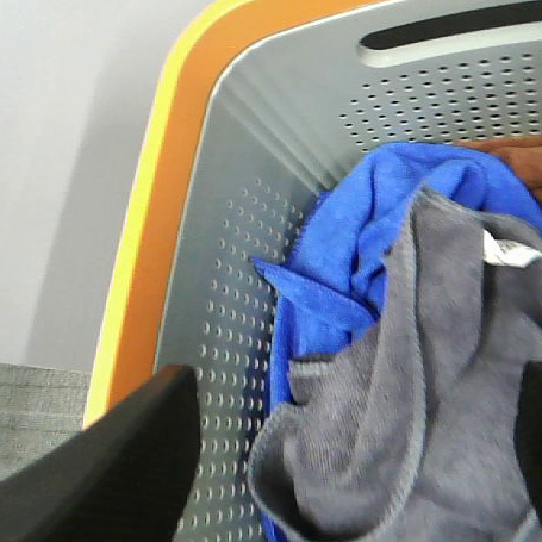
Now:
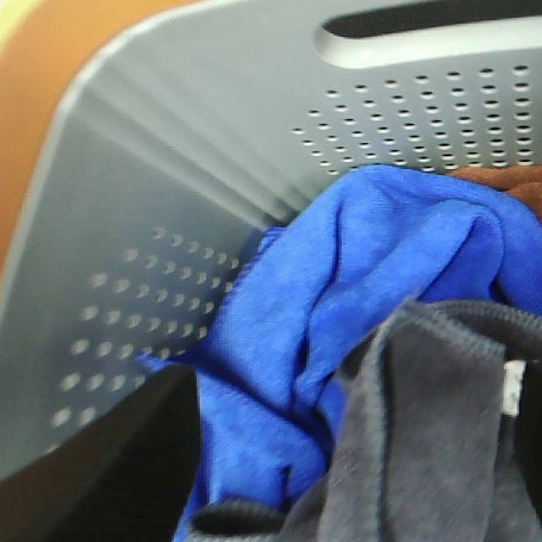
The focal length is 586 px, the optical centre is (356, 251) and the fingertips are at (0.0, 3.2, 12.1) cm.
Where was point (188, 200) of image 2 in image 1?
[275, 164]
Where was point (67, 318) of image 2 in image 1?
[215, 224]
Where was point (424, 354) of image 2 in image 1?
[435, 220]
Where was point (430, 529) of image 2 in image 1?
[446, 326]
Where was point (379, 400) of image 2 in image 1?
[410, 246]
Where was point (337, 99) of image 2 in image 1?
[369, 90]
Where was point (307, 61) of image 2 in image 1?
[351, 63]
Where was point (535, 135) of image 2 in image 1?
[502, 112]
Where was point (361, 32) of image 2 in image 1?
[383, 45]
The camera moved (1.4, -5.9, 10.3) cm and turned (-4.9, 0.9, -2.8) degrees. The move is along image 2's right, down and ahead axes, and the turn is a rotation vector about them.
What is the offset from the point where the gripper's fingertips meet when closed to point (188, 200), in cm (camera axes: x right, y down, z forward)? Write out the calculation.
In image 1: (275, 164)
Lens distortion: small
Without the rotation = (275, 164) rotated by (4.9, -0.9, 2.8) degrees = (270, 108)
Parallax in y = 108 − 200 = -92 px
Pixels from centre = 108 − 251 = -143 px
Depth = (focal length × move down − pixels from centre × move ahead) / parallax = (586 × (-5.9) − (-143) × 10.3) / (-92) = (-3457.4 − (-1472.9)) / (-92) = -1984.5 / (-92) = 21.6 cm
Right of the camera = (x − centre x) × depth / focal length = (188 − 356) × 21.6 / 586 = -6.2 cm
Down from the camera = (y − centre y) × depth / focal length = (200 − 251) × 21.6 / 586 = -1.9 cm
Offset = (right, down, depth) − fingertips = (-6.2, -1.9, 21.6) − (0.0, 3.2, 12.1) = (-6.2, -5.1, 9.5) cm
Between the fingers? no
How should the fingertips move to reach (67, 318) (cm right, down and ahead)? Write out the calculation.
In image 1: (215, 224)
Lens distortion: small
Without the rotation = (215, 224) rotated by (4.9, -0.9, 2.8) degrees = (207, 166)
Parallax in y = 166 − 318 = -152 px
Pixels from centre = 166 − 251 = -85 px
Depth = (focal length × move down − pixels from centre × move ahead) / parallax = (586 × (-5.9) − (-85) × 10.3) / (-152) = (-3457.4 − (-875.5)) / (-152) = -2581.9 / (-152) = 17.0 cm
Right of the camera = (x − centre x) × depth / focal length = (67 − 356) × 17.0 / 586 = -8.4 cm
Down from the camera = (y − centre y) × depth / focal length = (318 − 251) × 17.0 / 586 = 1.9 cm
Offset = (right, down, depth) − fingertips = (-8.4, 1.9, 17.0) − (0.0, 3.2, 12.1) = (-8.4, -1.3, 4.9) cm
Between the fingers? no
